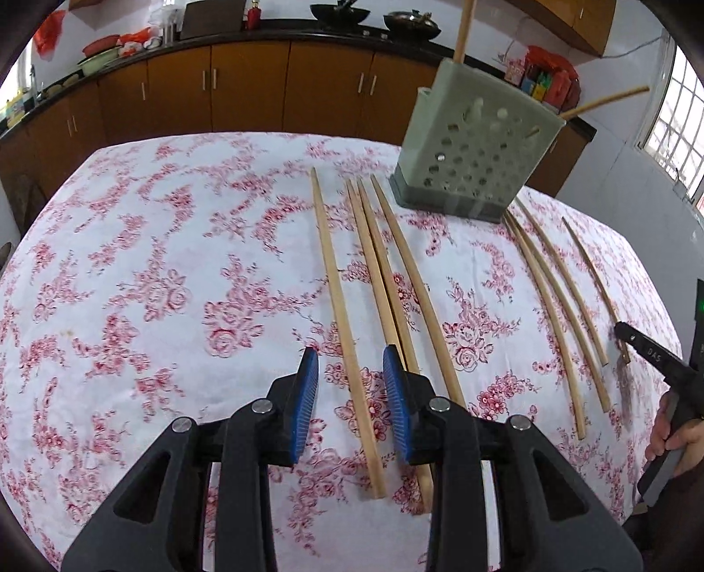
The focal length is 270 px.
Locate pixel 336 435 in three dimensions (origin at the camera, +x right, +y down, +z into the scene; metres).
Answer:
(-0.007, 0.073, 0.119)

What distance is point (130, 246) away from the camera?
0.158 meters

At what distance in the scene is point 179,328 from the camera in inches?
5.26

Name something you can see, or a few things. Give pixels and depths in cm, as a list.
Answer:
- perforated holder (474,150): 19.2 cm
- loose chopsticks (373,273): 18.1 cm

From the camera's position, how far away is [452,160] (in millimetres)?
202

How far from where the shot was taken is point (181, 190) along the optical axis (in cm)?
20.4

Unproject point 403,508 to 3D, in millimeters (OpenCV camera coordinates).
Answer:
(26, 110, 99)

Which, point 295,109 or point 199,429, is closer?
point 199,429

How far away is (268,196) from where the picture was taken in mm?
216

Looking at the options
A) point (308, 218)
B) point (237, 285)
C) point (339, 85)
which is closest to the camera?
point (237, 285)

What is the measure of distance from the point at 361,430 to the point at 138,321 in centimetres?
14.5

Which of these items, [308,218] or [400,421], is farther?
[308,218]

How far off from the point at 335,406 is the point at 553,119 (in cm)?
27.9

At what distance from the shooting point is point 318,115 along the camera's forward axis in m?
1.130

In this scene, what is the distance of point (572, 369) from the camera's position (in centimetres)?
16.1

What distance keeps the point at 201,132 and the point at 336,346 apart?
4.853ft

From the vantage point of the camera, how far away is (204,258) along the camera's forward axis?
167 millimetres

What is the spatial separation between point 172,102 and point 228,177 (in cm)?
132.7
